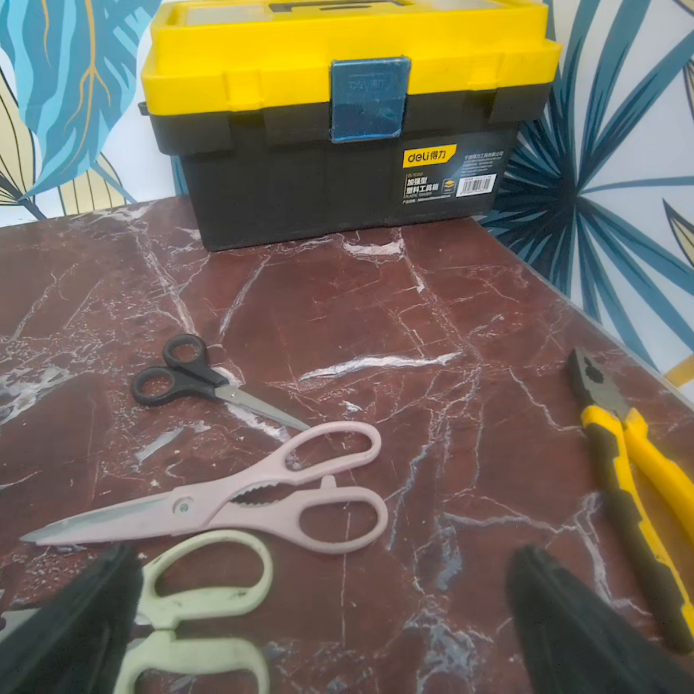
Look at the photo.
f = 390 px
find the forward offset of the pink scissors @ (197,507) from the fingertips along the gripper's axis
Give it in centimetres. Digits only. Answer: 9.9
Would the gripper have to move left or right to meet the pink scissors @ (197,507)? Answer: left
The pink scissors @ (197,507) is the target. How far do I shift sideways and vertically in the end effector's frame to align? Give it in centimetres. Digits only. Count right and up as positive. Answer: -7.3, -9.3
